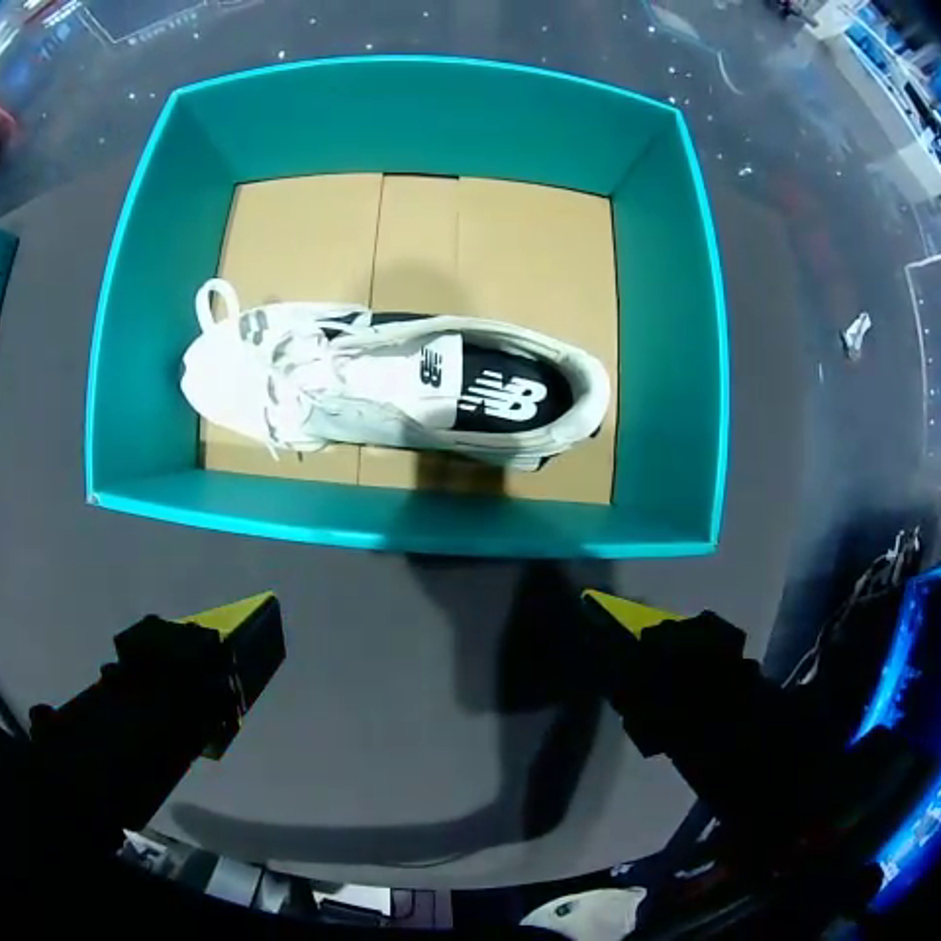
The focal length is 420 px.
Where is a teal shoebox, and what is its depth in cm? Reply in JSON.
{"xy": [379, 112], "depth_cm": 23.0}
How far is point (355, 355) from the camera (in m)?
0.228
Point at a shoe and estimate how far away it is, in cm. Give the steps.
Position in the image: (300, 377)
Opposite edges: (386, 446), (406, 315)
Span in the image = √((406 − 386)² + (446 − 315)²) = 133 px
Physical span ≈ 7.5 cm
Depth = focal length × physical span ÷ span in the image = 420 × 7.5 ÷ 133 = 23.7 cm
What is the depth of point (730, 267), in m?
0.324
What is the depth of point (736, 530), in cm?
33.4
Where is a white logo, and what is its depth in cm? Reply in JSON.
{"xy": [510, 400], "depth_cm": 27.3}
